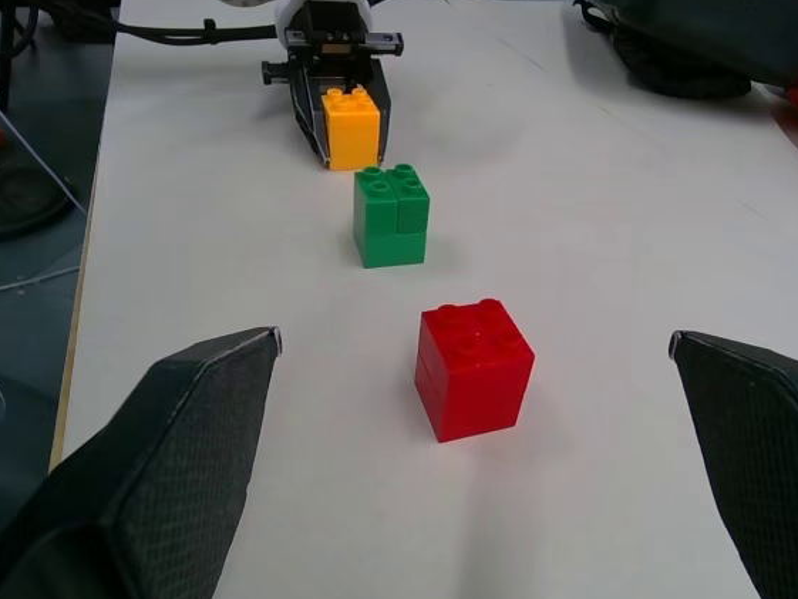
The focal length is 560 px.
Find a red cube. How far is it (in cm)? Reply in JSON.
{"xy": [475, 360], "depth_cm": 17.2}
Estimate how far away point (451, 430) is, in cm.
19.4
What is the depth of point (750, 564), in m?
0.076
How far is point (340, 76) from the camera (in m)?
0.346
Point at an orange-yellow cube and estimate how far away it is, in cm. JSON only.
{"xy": [353, 113], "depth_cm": 31.5}
